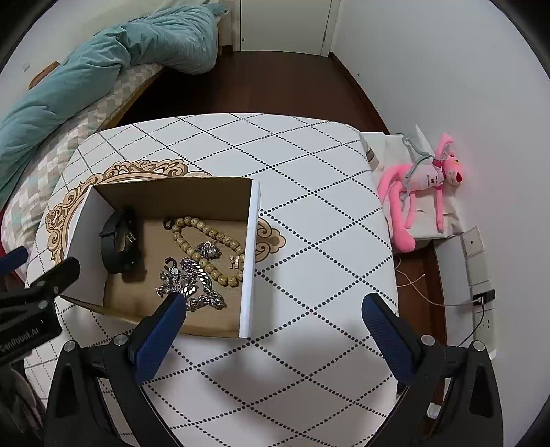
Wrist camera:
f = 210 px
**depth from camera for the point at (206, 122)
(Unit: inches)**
11.6 in

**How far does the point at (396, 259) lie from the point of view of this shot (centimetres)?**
68.0 cm

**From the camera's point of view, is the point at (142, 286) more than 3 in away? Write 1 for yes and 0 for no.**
1

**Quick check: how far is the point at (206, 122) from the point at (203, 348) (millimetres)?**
315 mm

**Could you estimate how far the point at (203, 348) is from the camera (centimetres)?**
17.1 cm

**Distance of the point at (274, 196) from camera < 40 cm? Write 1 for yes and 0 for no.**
1

